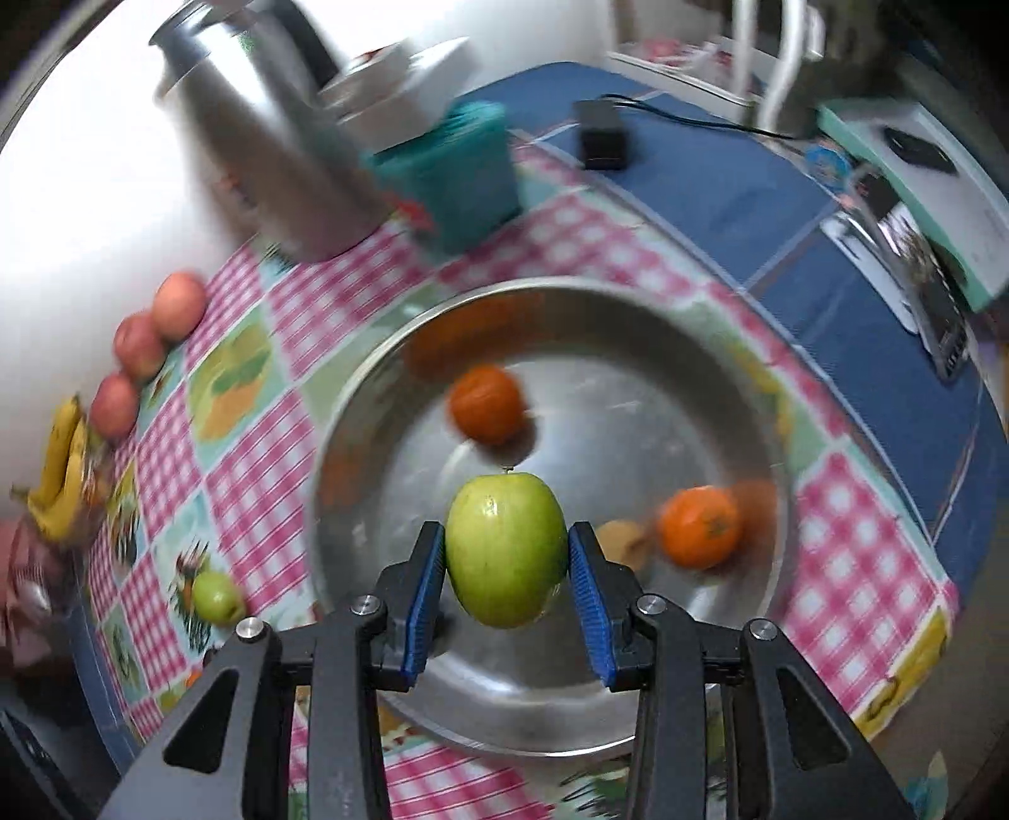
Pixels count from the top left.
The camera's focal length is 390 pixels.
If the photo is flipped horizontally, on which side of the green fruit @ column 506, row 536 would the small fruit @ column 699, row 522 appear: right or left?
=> left
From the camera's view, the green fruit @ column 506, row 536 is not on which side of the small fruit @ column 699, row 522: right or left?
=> right
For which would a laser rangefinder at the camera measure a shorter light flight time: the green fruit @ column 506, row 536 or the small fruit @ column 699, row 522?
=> the green fruit
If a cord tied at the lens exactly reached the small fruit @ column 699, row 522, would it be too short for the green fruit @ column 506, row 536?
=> no
